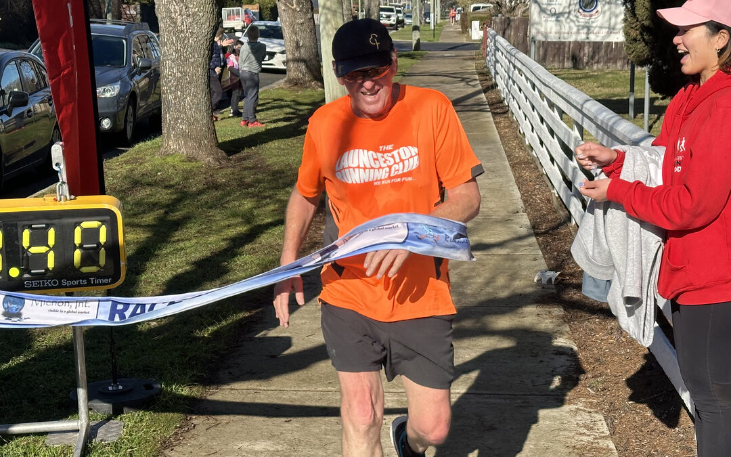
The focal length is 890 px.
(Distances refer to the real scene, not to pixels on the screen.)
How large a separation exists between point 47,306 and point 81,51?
4.45 feet

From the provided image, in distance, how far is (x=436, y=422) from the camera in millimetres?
3480

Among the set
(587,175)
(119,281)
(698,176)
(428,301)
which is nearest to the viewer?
(698,176)

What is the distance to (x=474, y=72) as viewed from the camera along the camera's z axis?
2819 cm

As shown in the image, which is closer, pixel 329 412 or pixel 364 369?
pixel 364 369

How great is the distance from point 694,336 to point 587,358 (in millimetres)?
2425

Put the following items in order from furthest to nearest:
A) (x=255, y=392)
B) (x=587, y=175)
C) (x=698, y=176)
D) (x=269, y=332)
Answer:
(x=587, y=175), (x=269, y=332), (x=255, y=392), (x=698, y=176)

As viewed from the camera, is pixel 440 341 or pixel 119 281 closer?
pixel 440 341

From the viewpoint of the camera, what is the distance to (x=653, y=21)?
41.6 ft

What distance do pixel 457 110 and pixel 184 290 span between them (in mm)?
12202

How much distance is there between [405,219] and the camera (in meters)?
3.18

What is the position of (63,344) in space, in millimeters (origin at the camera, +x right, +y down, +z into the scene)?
(-1958, 751, 5797)

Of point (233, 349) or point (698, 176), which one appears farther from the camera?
point (233, 349)

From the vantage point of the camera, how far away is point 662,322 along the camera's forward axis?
17.8 feet

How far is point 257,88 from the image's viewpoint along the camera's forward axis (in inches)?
642

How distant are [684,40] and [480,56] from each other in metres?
33.7

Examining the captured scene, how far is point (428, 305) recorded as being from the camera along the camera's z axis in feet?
11.2

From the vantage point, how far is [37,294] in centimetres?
433

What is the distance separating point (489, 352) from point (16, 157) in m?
7.50

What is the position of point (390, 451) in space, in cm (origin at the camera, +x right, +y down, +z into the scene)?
(12, 109, 435)

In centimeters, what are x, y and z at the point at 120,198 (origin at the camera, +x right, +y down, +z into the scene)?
(-279, -34, 1019)

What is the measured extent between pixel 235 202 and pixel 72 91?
19.1ft

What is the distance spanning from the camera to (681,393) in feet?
13.6
